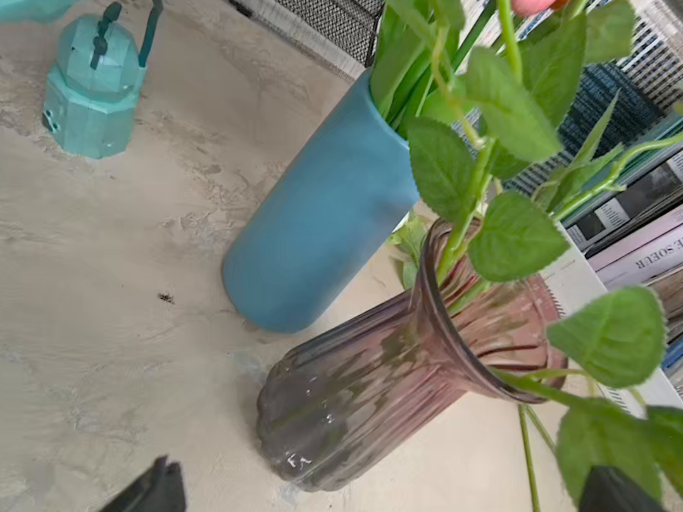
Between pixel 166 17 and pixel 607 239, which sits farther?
pixel 607 239

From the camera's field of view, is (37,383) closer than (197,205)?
Yes

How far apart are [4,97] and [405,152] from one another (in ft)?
1.096

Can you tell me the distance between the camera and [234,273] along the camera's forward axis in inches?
13.91

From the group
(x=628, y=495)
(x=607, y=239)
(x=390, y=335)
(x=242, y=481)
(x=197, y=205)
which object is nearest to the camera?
(x=628, y=495)

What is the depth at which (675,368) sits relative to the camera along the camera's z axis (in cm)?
55.2

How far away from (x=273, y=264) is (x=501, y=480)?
31.1cm

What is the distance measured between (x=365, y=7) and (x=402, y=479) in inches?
21.99

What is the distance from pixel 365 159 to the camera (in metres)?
0.240

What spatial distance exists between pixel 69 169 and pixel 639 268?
2.239 feet

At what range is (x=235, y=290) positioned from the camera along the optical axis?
1.165 ft

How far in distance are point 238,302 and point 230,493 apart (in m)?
0.128

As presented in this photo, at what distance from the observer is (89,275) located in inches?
12.93

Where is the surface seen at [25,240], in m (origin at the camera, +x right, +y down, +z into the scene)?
(-0.216, -0.010, 0.320)

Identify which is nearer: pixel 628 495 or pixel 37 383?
pixel 628 495

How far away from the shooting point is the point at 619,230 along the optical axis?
57.7 cm

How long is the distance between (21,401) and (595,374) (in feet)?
1.012

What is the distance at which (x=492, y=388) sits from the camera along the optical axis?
0.582 feet

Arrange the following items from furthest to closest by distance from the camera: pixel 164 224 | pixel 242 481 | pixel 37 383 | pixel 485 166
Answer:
pixel 164 224 → pixel 242 481 → pixel 37 383 → pixel 485 166

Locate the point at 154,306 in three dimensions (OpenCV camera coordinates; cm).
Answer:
(-13.9, 3.5, 33.9)

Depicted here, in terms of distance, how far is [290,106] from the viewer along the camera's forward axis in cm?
54.5

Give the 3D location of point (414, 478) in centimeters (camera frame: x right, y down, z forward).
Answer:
(6.5, 18.3, 37.3)

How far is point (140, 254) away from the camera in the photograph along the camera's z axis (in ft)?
1.161
